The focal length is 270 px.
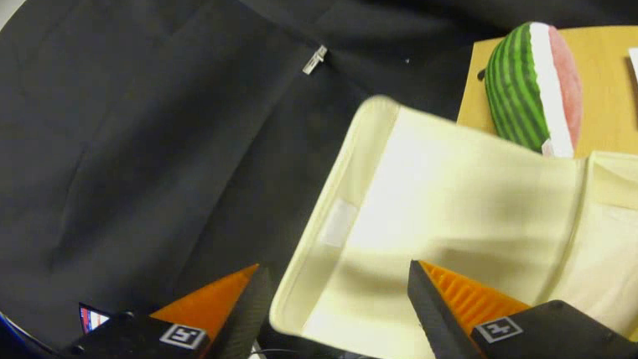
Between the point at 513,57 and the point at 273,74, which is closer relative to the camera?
the point at 513,57

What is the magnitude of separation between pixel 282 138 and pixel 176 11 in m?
0.564

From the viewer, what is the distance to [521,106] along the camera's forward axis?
0.306 m

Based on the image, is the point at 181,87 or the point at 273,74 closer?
the point at 181,87

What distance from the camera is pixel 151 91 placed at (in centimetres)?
58.6

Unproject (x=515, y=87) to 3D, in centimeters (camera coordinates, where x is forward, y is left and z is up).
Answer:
(30.9, -28.9, 15.1)

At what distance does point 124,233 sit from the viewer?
570 millimetres

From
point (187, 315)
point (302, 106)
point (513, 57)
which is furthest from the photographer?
point (302, 106)

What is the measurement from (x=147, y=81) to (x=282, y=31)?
17.46 inches

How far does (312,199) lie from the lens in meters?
0.862

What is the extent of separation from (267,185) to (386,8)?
66.7 centimetres

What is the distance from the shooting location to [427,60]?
726 mm

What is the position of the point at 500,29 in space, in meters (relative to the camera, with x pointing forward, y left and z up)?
(0.485, -0.457, 0.430)

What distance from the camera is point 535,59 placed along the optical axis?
27.3 centimetres

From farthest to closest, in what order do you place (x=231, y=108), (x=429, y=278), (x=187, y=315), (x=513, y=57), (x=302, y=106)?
1. (x=302, y=106)
2. (x=231, y=108)
3. (x=513, y=57)
4. (x=429, y=278)
5. (x=187, y=315)

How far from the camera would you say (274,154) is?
791 millimetres

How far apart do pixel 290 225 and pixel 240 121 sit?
0.384 metres

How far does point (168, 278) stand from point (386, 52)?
1.000 metres

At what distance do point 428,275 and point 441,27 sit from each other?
0.739m

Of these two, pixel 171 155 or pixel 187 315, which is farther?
pixel 171 155

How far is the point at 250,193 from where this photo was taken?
2.510 feet

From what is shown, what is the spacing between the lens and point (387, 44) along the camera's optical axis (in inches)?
28.29

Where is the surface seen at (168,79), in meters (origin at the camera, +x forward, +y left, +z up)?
(0.604, 0.407, 0.291)
